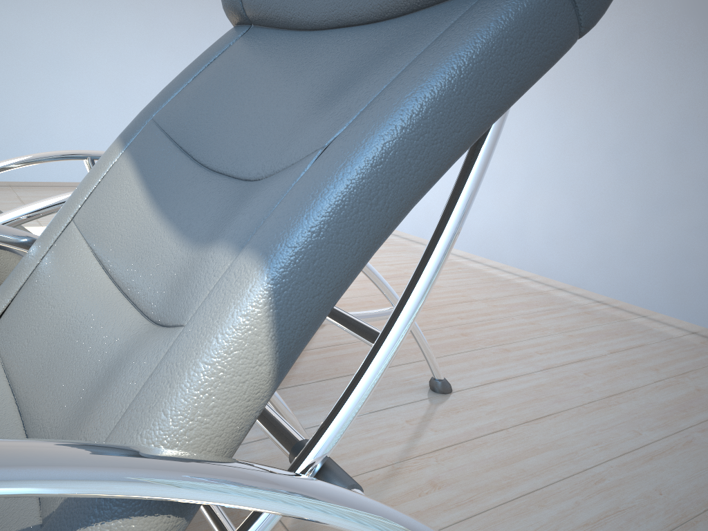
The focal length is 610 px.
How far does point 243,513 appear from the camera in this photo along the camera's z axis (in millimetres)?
1311

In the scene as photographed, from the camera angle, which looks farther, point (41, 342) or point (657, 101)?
point (657, 101)

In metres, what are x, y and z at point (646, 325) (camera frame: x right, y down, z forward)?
(1.38, 0.28, 2.89)

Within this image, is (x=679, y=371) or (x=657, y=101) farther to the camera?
(x=657, y=101)

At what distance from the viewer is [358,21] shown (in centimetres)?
79

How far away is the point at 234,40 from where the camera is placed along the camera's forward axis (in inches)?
40.7

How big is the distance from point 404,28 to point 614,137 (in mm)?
2764

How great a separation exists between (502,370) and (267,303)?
186cm

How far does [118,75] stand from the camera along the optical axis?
18.7 feet

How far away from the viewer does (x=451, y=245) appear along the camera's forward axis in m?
0.58

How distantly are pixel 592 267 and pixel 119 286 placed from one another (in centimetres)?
292

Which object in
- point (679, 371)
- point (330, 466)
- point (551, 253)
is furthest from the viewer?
point (551, 253)

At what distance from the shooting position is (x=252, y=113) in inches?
32.1

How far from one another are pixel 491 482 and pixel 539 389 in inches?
25.4

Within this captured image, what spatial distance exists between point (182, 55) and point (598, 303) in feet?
15.2

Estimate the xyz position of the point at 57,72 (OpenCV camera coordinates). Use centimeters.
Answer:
(-263, -171, 543)

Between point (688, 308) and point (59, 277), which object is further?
point (688, 308)

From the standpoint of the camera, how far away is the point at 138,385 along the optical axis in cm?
53

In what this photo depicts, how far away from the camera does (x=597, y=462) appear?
5.36ft

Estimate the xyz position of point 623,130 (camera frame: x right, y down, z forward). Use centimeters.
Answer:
(134, -67, 306)

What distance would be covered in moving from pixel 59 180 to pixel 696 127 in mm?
5141

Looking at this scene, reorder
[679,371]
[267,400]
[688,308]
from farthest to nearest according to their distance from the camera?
[688,308] > [679,371] > [267,400]

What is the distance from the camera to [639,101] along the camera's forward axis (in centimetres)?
298
